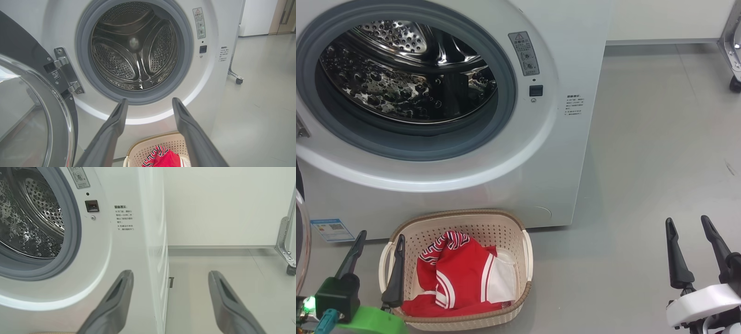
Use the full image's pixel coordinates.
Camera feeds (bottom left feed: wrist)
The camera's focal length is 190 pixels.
Q1. Give the range difference of point [267, 234] relative to point [62, 190]. (Unit: centimetres)
A1. 54.6

Q2. Which one is closer to the lens, point [76, 172] or point [283, 309], in this image?
A2. point [76, 172]

Q3. Can you tell how far point [97, 235] is from the camera? (Unit: centimetres)
A3. 35.2

Q4. What's farther from the viewpoint: point [68, 195] or point [0, 307]?
A4. point [0, 307]

Q5. How far is point [68, 195] located from point [62, 190]? (Unit: centimetres)
A5. 1.2

